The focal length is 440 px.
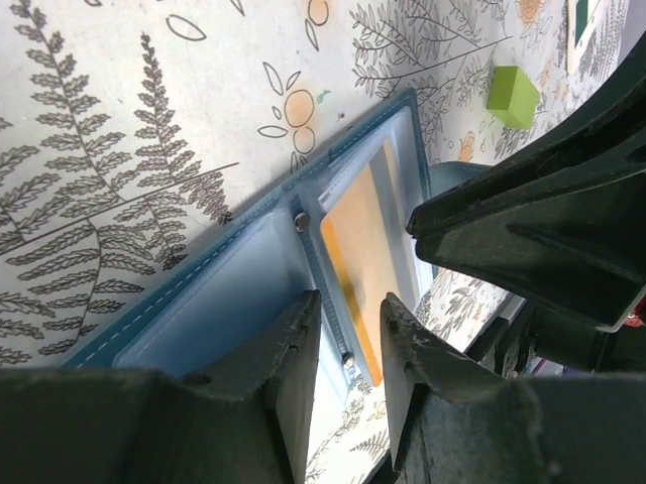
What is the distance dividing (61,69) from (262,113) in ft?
0.165

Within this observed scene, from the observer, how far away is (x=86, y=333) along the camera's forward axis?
0.100 metres

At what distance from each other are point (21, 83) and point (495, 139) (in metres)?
0.246

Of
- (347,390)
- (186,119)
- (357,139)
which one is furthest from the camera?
(347,390)

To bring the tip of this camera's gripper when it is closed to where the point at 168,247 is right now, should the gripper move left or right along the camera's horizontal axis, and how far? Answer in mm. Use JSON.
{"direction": "left", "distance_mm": 47}

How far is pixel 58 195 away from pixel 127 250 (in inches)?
0.76

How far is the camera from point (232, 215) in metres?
0.124

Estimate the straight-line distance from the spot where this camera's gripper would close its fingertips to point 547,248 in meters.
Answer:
0.076

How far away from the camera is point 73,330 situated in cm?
9.8

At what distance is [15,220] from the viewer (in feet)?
0.281

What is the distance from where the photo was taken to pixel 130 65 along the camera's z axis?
0.095 m

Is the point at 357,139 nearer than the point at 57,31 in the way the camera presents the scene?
No

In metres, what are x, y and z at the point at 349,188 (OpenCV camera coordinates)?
(0.009, -0.018, 0.144)

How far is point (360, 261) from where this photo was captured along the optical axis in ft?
0.523

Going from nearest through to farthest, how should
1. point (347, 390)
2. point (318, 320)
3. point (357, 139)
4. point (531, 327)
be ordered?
point (318, 320) → point (357, 139) → point (347, 390) → point (531, 327)

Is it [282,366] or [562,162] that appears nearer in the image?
[282,366]

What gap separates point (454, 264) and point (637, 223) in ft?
0.209

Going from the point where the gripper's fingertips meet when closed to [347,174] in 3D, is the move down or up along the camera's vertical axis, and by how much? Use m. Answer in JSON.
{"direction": "up", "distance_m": 0.042}

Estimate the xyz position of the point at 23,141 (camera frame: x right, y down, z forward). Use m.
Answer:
(-0.055, -0.019, 0.084)

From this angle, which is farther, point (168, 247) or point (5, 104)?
point (168, 247)

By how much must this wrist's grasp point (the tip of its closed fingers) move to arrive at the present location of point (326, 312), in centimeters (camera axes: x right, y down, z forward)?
(-0.7, 0.5, 1.1)

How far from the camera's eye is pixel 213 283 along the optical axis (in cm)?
11.5

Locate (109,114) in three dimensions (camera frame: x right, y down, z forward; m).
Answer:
(-0.044, -0.027, 0.094)

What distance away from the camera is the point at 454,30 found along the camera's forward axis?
0.195 meters

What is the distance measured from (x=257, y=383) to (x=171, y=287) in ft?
0.166

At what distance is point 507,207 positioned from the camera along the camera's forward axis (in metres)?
0.147

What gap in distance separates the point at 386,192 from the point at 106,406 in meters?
0.138
